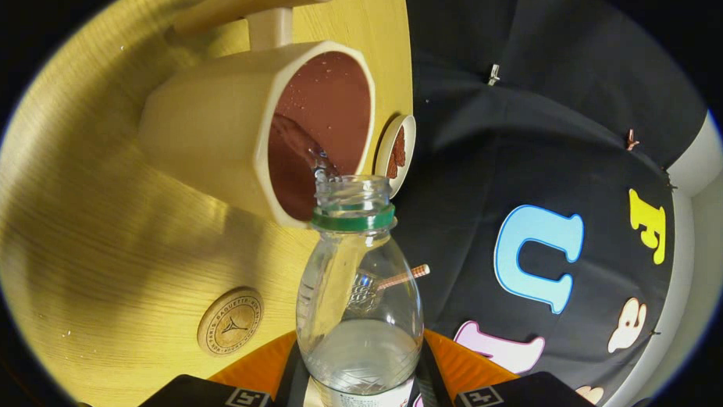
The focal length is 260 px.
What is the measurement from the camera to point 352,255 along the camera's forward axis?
92 millimetres

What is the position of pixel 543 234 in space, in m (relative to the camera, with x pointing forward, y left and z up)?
(0.587, -0.512, -0.088)

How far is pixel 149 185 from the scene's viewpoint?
124 mm

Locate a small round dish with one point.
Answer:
(397, 145)

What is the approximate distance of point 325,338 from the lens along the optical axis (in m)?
0.091

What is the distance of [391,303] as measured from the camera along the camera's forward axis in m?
0.092

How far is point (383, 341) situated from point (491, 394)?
0.051 metres

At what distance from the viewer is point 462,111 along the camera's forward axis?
2.672 ft

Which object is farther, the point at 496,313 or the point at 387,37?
the point at 496,313

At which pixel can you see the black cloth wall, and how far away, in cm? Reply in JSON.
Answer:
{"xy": [560, 130], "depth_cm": 71.1}

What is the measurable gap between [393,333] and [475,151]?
0.783m

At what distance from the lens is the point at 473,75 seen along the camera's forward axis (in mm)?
778

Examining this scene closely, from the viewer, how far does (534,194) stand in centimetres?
64.3

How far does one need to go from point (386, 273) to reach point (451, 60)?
991 millimetres

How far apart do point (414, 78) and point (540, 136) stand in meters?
0.530

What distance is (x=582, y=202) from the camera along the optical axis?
23.66 inches

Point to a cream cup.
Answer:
(248,130)

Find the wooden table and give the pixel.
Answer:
(92, 247)

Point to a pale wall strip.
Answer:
(701,169)

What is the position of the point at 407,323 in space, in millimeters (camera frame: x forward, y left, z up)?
(94, -19, -57)

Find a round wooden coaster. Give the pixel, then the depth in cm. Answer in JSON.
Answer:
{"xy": [230, 321], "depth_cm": 22.7}

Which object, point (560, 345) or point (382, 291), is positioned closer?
point (382, 291)

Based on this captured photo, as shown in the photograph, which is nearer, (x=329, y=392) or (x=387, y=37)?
(x=329, y=392)
